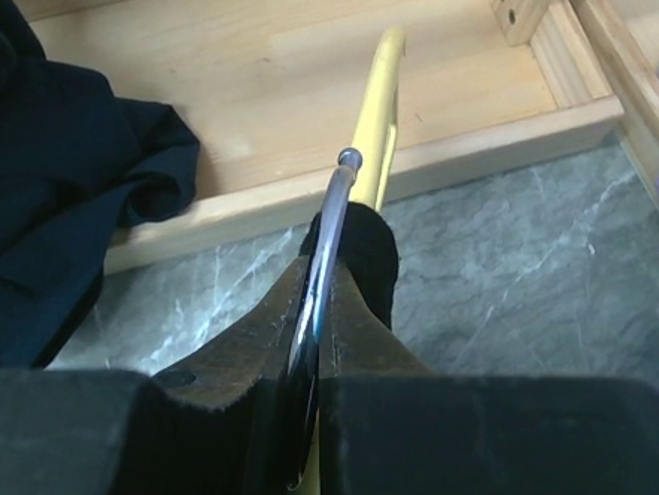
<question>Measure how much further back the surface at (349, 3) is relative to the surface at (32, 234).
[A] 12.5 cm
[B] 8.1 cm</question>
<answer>A</answer>
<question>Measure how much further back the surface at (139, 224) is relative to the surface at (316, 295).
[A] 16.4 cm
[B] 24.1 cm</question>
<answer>B</answer>
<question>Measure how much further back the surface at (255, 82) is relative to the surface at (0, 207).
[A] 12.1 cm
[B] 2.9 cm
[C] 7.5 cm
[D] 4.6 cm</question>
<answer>A</answer>
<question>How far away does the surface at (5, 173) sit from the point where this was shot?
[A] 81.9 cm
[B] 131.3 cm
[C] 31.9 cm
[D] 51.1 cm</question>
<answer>C</answer>
